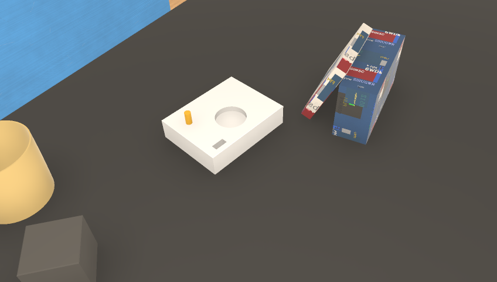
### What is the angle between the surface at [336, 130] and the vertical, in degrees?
0°

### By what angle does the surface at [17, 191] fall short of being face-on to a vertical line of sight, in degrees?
88°

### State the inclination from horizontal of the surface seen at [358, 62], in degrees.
0°

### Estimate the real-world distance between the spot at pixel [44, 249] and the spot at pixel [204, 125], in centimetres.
17 cm

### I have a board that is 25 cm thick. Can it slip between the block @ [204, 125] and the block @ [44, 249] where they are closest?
no

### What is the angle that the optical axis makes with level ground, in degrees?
45°

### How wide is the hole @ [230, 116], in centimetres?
3 cm

